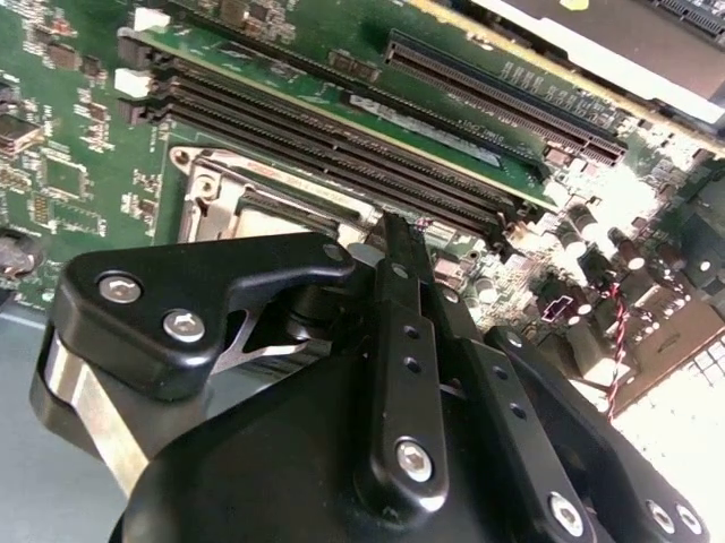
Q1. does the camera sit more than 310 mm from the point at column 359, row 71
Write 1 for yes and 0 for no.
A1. 0

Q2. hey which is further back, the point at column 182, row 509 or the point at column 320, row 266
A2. The point at column 320, row 266.

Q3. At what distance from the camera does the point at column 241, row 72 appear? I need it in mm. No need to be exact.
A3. 124 mm.

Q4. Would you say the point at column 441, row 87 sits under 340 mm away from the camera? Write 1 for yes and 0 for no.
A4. 1

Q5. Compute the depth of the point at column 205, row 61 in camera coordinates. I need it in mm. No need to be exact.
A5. 121 mm.

